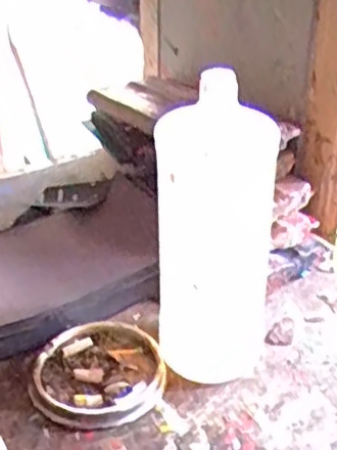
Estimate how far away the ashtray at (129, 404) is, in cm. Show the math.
Edge pixels: (27, 385), (166, 384)
True size ≈ 10.7 cm
Size in pixels = √((166 - 27)² + (385 - 384)²) = 139 px
Focal length ≈ 690 px
Distance from the camera = focal length · true size / size in pixels = 690 · 10.7 / 139 = 53.1 cm
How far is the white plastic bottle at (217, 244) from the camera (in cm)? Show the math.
Edge pixels: (215, 66), (215, 383)
True size ≈ 23.3 cm
Size in pixels = 383 - 66 = 317 px
Distance from the camera = focal length · true size / size in pixels = 690 · 23.3 / 317 = 50.7 cm
